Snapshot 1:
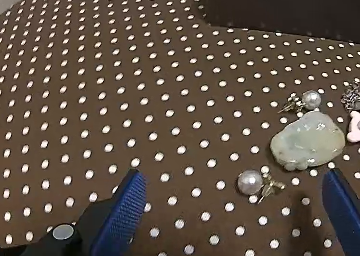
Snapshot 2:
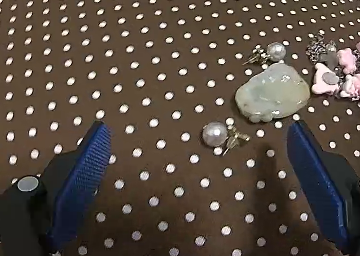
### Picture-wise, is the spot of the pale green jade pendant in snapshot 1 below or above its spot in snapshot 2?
below

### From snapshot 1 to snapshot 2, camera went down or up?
down

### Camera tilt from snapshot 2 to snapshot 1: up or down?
up

